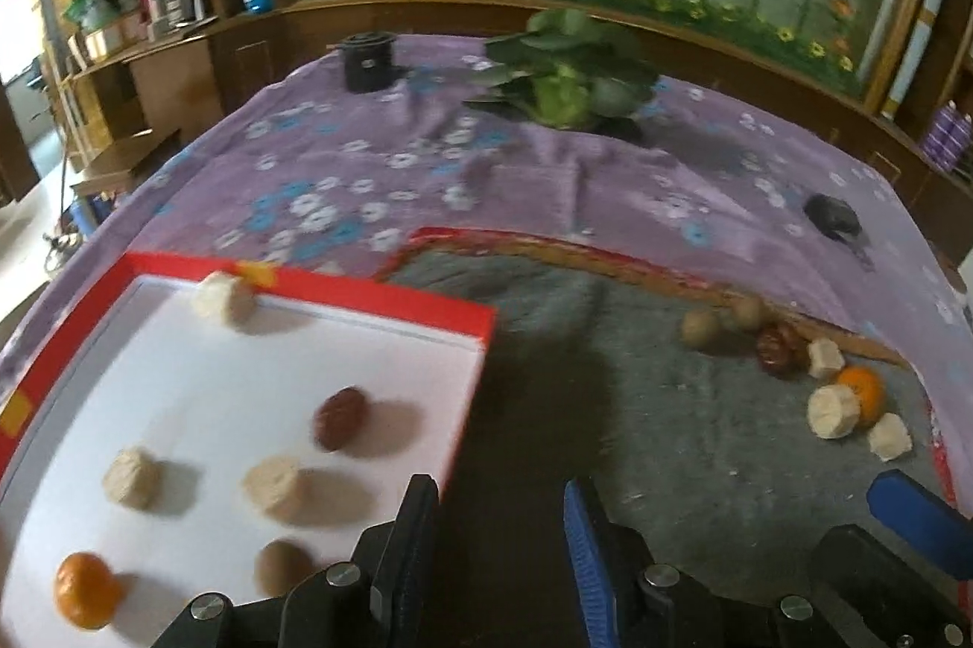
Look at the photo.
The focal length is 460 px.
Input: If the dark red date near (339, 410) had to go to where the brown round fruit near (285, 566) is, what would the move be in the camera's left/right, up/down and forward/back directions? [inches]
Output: 0.4 inches to the left / 2.1 inches down / 1.6 inches back
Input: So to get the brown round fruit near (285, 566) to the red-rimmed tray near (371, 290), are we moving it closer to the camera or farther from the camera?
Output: farther
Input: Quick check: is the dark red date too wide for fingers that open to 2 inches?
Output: no
